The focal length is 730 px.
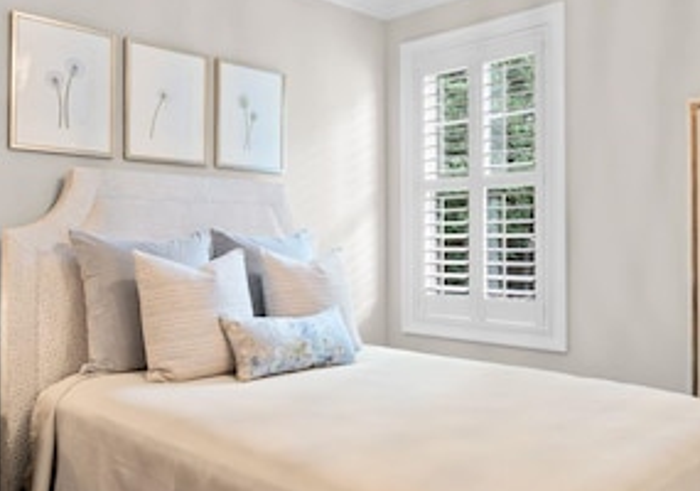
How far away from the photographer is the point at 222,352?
2.55 meters

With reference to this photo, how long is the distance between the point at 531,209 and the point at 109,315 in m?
2.13

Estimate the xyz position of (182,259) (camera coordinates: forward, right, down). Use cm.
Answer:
(280, -65, 5)

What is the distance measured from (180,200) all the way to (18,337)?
88cm

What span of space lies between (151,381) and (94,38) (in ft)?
4.78

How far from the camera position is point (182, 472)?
1.80 meters

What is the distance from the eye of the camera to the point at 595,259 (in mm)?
3438

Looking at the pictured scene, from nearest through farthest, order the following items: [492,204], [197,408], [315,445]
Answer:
[315,445] < [197,408] < [492,204]

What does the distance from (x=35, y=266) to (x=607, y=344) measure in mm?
2497

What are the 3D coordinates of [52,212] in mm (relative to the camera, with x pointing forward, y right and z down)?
(2776, -1154, -131)

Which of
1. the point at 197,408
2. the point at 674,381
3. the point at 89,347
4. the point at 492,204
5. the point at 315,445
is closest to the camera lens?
the point at 315,445

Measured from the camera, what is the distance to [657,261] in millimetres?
3235

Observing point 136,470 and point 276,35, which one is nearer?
point 136,470

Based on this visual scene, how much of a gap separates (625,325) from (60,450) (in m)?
2.42

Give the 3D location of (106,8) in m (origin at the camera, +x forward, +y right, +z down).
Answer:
(3.02, -1.03, -1.01)

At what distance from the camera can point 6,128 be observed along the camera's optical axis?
270 cm

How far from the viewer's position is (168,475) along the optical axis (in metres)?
1.85

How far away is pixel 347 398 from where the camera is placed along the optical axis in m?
2.18

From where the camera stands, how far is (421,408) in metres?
2.06

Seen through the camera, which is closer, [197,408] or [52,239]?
[197,408]

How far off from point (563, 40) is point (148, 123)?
2001 millimetres

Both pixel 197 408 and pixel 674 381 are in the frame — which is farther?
pixel 674 381

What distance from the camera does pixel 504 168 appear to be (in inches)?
149
